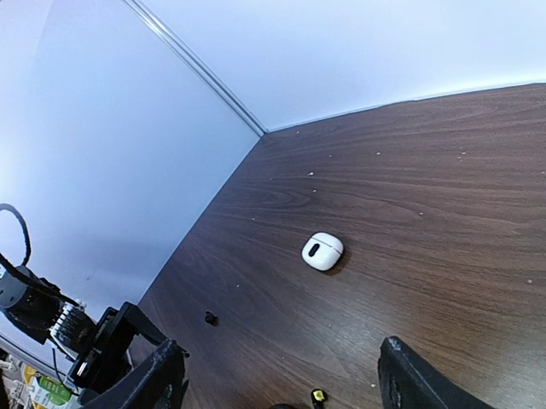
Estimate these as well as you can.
Input: What distance separates the spot at pixel (x=276, y=73) from the camera? No need to be exact. Tell me briefly.
Output: Maybe 66 cm.
Input: What is the true 3D distance from the spot at pixel (x=276, y=198) to the spot at pixel (x=476, y=225)? No need to be exact. Tell me briefly.
Output: Around 37 cm.
Input: Between the spot at pixel (x=257, y=233) and the spot at pixel (x=276, y=73), what's the distance? No need to be exact. Tell me briefly.
Output: roughly 40 cm
